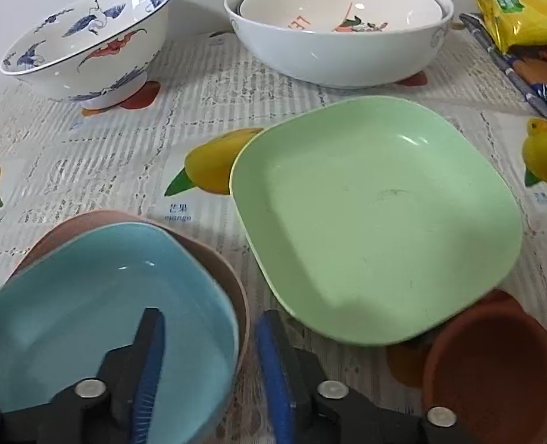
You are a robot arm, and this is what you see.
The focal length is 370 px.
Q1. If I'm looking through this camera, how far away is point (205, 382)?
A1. 14.6cm.

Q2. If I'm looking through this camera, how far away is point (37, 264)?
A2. 16.1cm.

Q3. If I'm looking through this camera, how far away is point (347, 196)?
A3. 21.9cm.

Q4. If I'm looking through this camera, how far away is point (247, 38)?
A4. 25.6cm.

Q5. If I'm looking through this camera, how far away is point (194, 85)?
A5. 31.2cm.

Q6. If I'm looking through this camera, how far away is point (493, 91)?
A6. 27.6cm.

